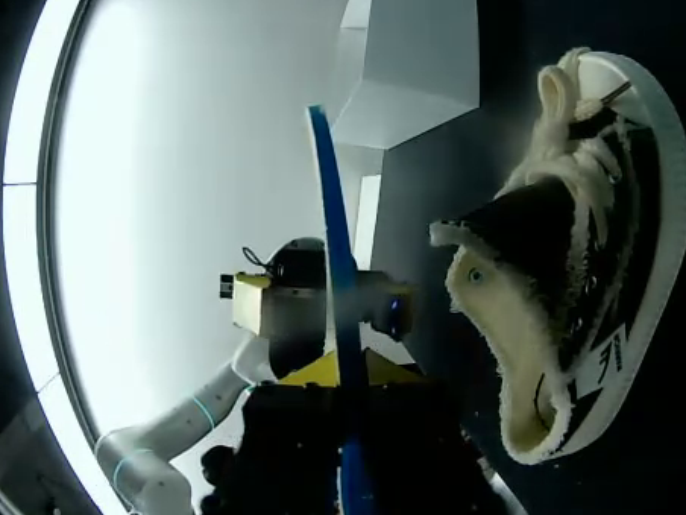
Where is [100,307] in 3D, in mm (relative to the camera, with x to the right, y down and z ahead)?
(-1404, 312, 1446)

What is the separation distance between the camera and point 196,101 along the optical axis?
53.52 inches

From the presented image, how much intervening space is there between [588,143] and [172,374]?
1.992m

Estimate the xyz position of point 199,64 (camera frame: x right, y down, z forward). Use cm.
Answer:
(-75.9, -98.2, 131.4)

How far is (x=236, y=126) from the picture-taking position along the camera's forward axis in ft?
4.664

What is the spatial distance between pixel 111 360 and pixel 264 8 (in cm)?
219.3

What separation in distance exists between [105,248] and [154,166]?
1.792 feet

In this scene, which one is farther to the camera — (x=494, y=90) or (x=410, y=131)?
(x=410, y=131)

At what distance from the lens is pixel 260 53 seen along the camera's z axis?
135.0 centimetres

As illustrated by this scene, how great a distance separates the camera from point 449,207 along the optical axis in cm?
38.9

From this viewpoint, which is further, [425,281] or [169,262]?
[169,262]

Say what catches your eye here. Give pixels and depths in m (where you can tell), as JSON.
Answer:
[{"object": "shoe", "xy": [580, 274], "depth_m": 0.094}, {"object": "insole", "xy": [334, 257]}]

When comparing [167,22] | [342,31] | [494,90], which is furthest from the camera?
[167,22]

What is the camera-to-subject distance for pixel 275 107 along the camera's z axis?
56.22 inches

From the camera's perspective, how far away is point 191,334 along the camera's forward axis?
62.26 inches

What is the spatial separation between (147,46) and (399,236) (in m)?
1.765

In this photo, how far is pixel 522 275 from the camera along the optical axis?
0.095 metres

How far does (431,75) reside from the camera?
11.83 inches
